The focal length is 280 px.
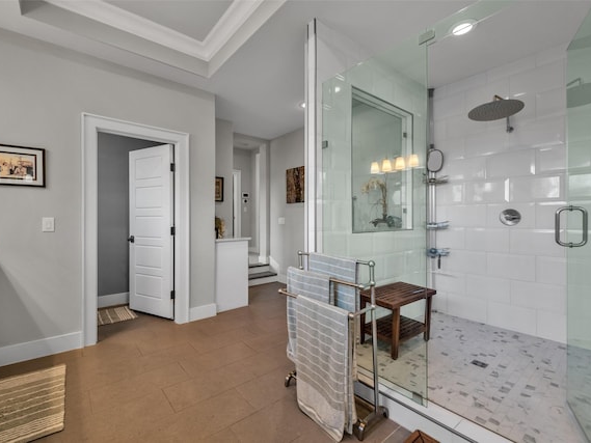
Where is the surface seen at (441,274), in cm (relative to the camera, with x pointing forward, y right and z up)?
(340, 175, -64)

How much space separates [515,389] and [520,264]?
1428 mm

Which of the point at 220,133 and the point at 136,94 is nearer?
the point at 136,94

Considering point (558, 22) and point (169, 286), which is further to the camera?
point (169, 286)

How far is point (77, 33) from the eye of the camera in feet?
7.09

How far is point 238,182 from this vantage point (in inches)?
242

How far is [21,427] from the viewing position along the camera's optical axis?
1.47 meters

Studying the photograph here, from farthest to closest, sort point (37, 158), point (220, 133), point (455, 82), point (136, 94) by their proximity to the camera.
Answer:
1. point (220, 133)
2. point (455, 82)
3. point (136, 94)
4. point (37, 158)

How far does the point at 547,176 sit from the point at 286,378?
9.71ft

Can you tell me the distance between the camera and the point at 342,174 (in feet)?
7.28

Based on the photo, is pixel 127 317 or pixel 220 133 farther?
pixel 220 133

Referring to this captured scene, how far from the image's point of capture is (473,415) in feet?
5.26

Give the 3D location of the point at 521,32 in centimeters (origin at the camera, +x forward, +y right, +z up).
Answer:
(241, 190, 160)

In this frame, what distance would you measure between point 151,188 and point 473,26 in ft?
11.1

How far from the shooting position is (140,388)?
1.87 metres

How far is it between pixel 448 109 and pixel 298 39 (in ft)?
6.82

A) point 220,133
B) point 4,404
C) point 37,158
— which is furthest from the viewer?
point 220,133

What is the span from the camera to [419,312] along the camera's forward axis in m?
2.33

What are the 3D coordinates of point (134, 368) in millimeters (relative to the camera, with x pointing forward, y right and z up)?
(2113, -1263, -1153)

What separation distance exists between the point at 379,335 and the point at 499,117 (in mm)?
2319

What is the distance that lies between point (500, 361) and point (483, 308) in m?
0.92

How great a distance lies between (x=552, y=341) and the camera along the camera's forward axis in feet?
8.55

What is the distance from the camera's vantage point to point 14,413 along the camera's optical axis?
157 cm
